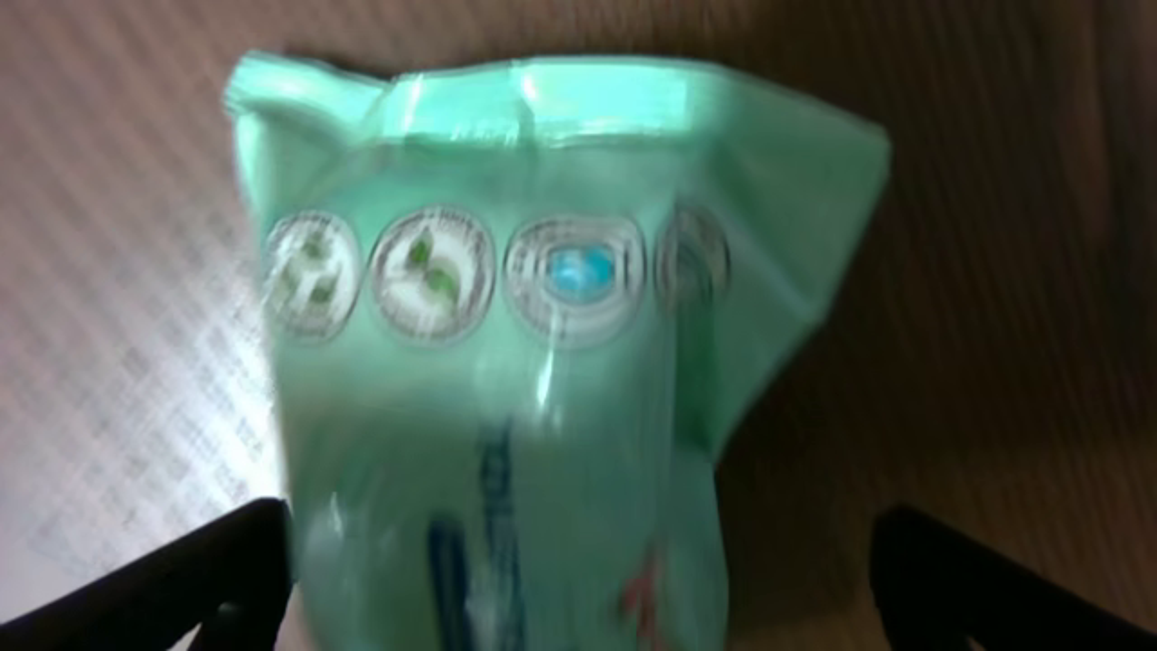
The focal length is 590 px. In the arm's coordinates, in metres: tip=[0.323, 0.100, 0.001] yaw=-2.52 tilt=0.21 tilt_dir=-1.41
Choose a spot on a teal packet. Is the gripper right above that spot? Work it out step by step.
Teal packet: pixel (561, 228)
Spot straight below the gripper: (570, 488)
Offset right in the image ≈ -0.003 m
Offset up in the image ≈ 0.050 m
Image right, in the arm's axes = (cos(yaw), sin(yaw)) = (cos(-2.52), sin(-2.52)) = (-0.813, -0.582)
Image up, in the arm's axes = (-sin(yaw), cos(yaw)) = (0.582, -0.813)
Move = offset right * image right + offset up * image up = -0.003 * (-0.813, -0.582) + 0.050 * (0.582, -0.813) = (0.032, -0.039) m
New position = tip + move = (0.323, 0.100) + (0.032, -0.039) = (0.355, 0.061) m
Length of the move = sqrt(0.032^2 + (-0.039)^2) = 0.050 m
Lined up (within 0.02 m)? 0.050 >= 0.02, so no
